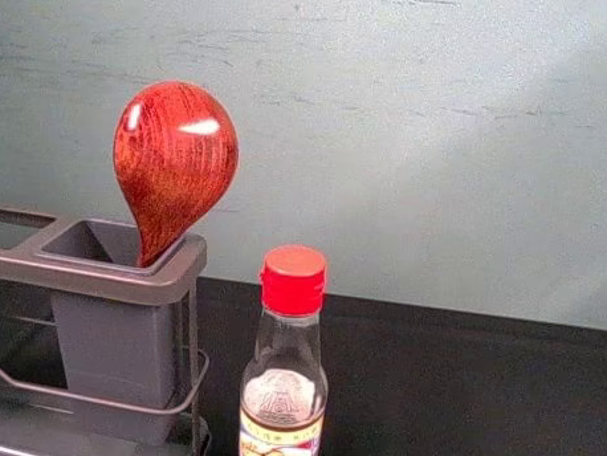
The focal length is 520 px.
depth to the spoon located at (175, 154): 238 mm
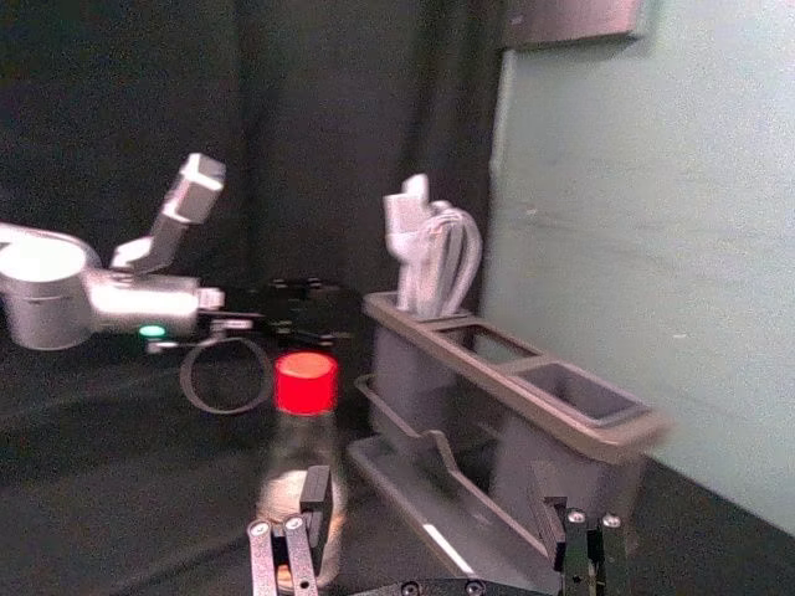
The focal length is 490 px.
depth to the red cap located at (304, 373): 246 mm
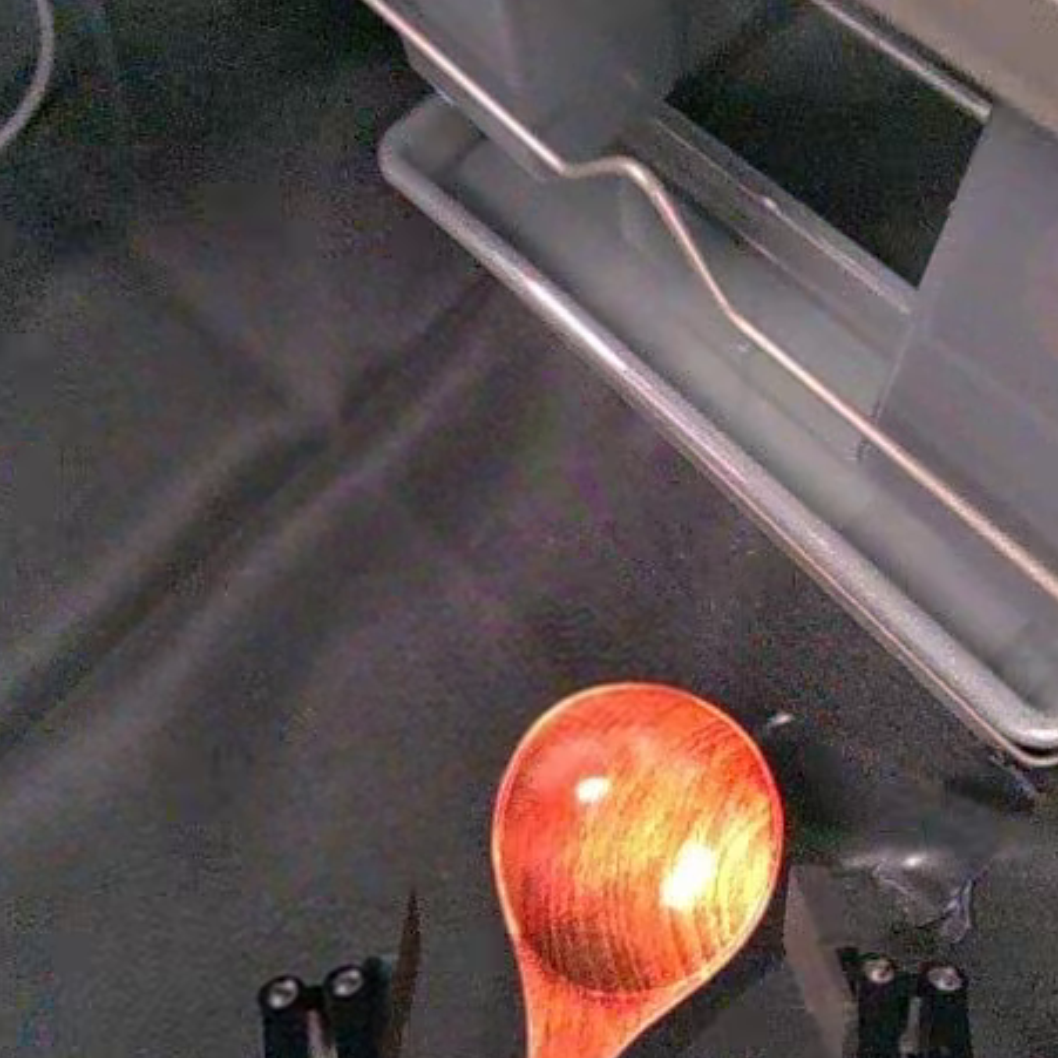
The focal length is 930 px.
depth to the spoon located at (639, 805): 202 mm
